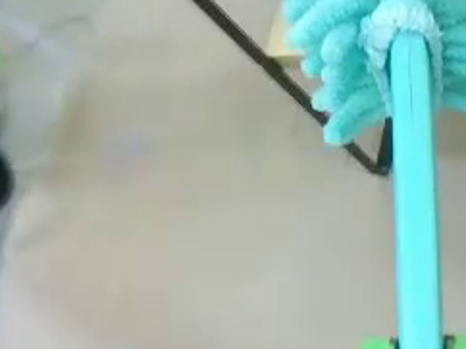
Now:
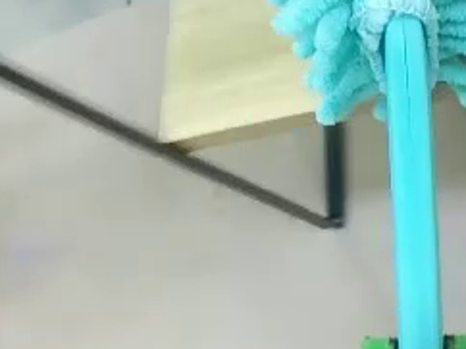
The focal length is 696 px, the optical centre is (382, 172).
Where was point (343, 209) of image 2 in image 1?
[390, 163]
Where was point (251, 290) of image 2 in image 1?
[300, 211]
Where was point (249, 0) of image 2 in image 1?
out of view
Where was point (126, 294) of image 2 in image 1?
[197, 195]
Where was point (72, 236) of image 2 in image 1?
[164, 142]
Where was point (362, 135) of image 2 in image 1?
hidden
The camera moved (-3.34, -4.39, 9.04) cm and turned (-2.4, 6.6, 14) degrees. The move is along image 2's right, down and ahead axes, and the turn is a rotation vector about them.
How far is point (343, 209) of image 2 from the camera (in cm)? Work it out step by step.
In image 1: (390, 163)
Lens distortion: small
Corrected for the turn = (390, 163) rotated by (2.4, -6.6, -14) degrees = (304, 142)
Shift in y = 142 - 209 = -67 px
Pixels from centre = 142 - 172 = -30 px
Depth = (focal length × move down - pixels from centre × move ahead) / shift = (696 × (-4.39) - (-30) × 9.04) / (-67) = (-3055.44 - (-271.2)) / (-67) = -2784.24 / (-67) = 41.6 cm
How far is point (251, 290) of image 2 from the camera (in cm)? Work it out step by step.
In image 1: (300, 211)
Lens distortion: small
Corrected for the turn = (300, 211) rotated by (2.4, -6.6, -14) degrees = (227, 211)
Shift in y = 211 - 290 = -79 px
Pixels from centre = 211 - 172 = 39 px
Depth = (focal length × move down - pixels from centre × move ahead) / shift = (696 × (-4.39) - 39 × 9.04) / (-79) = (-3055.44 - 352.56) / (-79) = -3408 / (-79) = 43.1 cm
